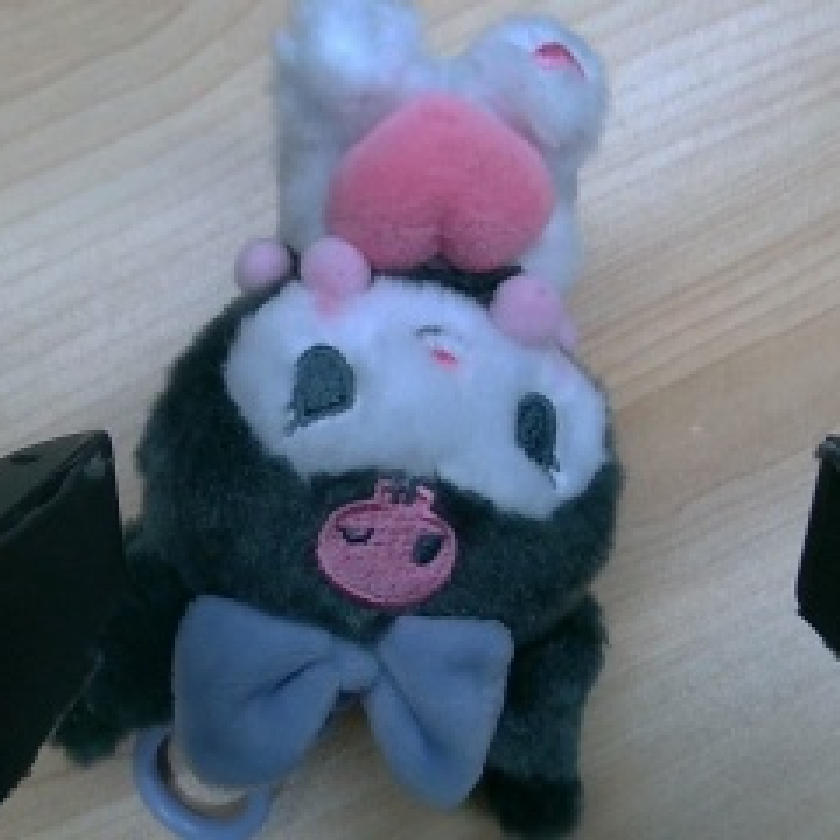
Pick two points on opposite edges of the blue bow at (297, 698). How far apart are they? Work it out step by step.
True size ~ 4.5 cm
Opposite edges: (176, 688), (497, 716)
Size in pixels = sqrt((497 - 176)**2 + (716 - 688)**2) = 322 px
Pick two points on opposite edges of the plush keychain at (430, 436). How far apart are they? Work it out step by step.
True size ~ 6.6 cm
Opposite edges: (164, 397), (617, 464)
Size in pixels = sqrt((617 - 164)**2 + (464 - 397)**2) = 458 px
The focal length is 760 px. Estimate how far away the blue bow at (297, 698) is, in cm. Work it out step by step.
Depth = focal length * true size / size in pixels = 760 * 4.5 / 322 = 10.6 cm
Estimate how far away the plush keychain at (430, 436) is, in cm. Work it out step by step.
Depth = focal length * true size / size in pixels = 760 * 6.6 / 458 = 11.0 cm
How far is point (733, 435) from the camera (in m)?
0.149
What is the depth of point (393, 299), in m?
0.108
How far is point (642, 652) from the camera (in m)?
0.144
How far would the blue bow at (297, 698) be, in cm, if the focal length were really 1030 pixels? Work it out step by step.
Depth = focal length * true size / size in pixels = 1030 * 4.5 / 322 = 14.4 cm
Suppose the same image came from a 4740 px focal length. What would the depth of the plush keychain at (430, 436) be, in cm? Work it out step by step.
Depth = focal length * true size / size in pixels = 4740 * 6.6 / 458 = 68.3 cm
